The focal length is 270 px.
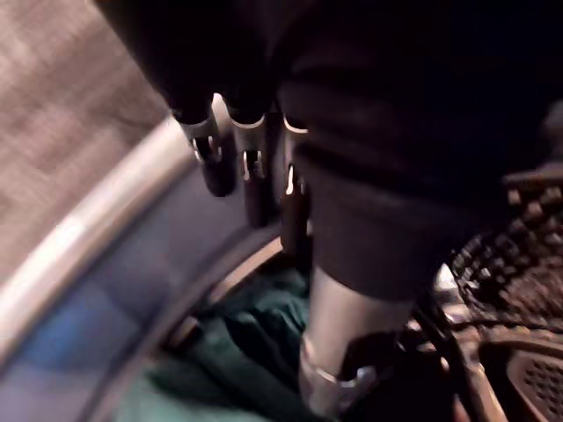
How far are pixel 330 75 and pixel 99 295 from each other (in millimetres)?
164

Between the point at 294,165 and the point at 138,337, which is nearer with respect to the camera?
the point at 294,165

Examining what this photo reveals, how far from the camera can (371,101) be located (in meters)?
0.051

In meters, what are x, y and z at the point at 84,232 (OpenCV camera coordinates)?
(-0.077, 0.005, 0.101)

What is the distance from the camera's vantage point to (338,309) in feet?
0.246

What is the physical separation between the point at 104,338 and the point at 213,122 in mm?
158

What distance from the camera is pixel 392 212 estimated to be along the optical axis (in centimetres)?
5.2

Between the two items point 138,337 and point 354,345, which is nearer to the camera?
point 354,345

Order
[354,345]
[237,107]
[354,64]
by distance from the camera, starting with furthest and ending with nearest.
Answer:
1. [237,107]
2. [354,345]
3. [354,64]

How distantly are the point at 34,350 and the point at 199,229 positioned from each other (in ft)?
0.309

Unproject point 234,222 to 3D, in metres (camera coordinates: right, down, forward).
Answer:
(-0.035, 0.003, 0.172)

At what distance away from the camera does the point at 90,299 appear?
144mm

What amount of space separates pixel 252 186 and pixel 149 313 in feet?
0.449

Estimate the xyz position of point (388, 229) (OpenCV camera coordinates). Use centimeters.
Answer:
(2.1, 0.2, 5.4)

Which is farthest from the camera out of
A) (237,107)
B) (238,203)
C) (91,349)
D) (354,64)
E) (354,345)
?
(91,349)

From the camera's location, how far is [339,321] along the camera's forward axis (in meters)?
0.077

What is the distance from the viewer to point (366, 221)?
5.7 cm

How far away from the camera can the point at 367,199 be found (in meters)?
0.056

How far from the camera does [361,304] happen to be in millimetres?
69

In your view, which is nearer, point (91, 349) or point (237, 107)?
point (237, 107)

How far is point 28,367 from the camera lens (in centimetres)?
13.8

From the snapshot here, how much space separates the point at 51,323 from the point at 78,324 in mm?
41

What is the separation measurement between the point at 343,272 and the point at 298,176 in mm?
27
